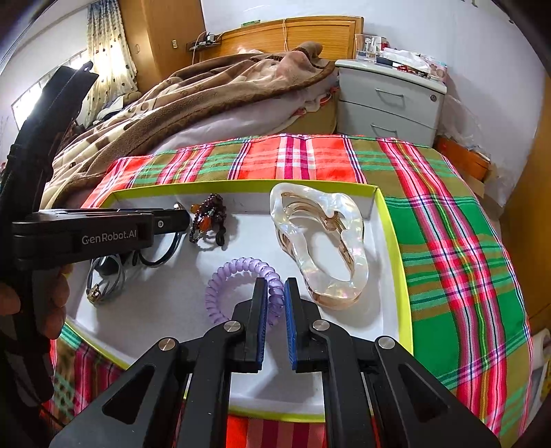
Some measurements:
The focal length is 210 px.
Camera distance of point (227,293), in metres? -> 0.136
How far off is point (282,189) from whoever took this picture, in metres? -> 0.142
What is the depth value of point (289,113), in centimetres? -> 56.8
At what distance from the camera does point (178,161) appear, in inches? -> 10.5
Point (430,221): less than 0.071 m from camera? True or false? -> false
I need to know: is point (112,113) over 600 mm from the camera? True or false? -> true
